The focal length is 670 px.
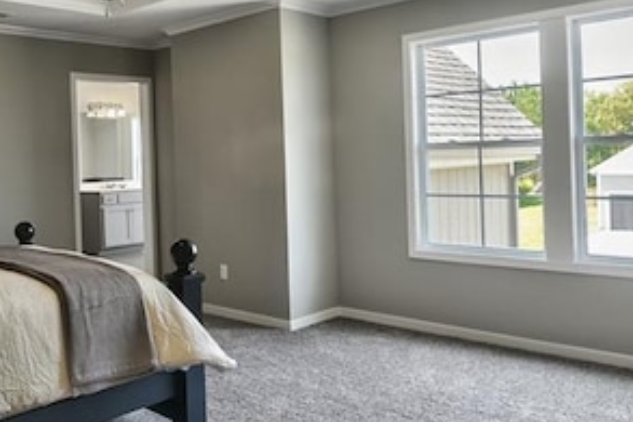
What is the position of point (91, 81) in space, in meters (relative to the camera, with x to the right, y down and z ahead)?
(-2.01, -1.16, 5.67)

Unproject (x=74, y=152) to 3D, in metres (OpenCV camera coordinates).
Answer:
(-2.10, -0.50, 5.50)

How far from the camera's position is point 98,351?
2.64 metres

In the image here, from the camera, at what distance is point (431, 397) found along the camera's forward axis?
11.9ft

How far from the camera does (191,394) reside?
2.99 metres

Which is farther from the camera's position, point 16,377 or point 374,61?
point 374,61

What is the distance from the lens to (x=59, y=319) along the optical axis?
2571 millimetres

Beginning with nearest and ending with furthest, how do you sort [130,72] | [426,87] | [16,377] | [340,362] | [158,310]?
1. [16,377]
2. [158,310]
3. [340,362]
4. [426,87]
5. [130,72]

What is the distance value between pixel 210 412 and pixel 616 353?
240 centimetres

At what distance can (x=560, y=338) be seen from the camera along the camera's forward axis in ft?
14.6

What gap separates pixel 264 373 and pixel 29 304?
1.75 metres

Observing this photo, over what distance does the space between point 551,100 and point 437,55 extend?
0.88 meters

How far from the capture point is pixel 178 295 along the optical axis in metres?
3.16

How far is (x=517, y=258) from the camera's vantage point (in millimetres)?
4589

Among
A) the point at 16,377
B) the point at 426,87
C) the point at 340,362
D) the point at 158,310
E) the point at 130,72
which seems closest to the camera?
the point at 16,377

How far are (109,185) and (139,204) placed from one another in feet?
1.79

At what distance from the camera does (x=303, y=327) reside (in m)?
4.98

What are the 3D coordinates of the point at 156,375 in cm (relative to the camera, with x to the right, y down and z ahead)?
(-71, 72, 292)

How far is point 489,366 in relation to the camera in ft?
13.7

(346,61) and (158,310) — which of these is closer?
(158,310)

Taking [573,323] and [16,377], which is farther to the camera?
[573,323]

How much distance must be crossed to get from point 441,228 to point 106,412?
291 cm

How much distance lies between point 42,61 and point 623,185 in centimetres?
430
